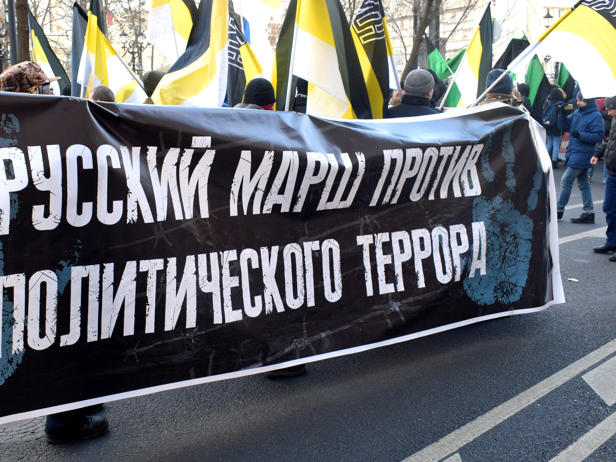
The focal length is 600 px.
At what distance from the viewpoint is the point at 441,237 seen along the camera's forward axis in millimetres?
4201

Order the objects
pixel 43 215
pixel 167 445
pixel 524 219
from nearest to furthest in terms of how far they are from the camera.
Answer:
pixel 43 215 → pixel 167 445 → pixel 524 219

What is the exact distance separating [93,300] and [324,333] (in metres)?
1.42

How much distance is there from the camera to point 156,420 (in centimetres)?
335

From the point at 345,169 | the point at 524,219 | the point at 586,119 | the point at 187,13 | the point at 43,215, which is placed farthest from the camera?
the point at 586,119

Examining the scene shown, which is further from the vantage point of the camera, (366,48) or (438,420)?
(366,48)

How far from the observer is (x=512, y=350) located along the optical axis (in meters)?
4.52

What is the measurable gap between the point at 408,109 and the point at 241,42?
1.63 metres

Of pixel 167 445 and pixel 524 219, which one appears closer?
pixel 167 445

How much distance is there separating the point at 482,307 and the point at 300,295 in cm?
160

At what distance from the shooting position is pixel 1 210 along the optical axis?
244 centimetres

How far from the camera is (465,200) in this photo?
4.35 meters

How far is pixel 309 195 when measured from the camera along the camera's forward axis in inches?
139

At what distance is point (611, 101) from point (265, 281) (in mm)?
6167

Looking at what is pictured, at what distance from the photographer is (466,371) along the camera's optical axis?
13.6 ft

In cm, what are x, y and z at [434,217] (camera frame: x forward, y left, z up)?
(418, -84, 9)

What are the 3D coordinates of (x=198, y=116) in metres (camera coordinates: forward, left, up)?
(3.12, 0.58, 0.60)

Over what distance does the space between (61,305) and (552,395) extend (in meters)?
2.92

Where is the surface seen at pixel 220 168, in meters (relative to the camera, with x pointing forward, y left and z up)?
(3.18, 0.46, 0.33)

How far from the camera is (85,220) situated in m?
2.68

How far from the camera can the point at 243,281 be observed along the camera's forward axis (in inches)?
128

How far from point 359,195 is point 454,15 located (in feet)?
90.1

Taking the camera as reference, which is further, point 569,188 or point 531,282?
point 569,188
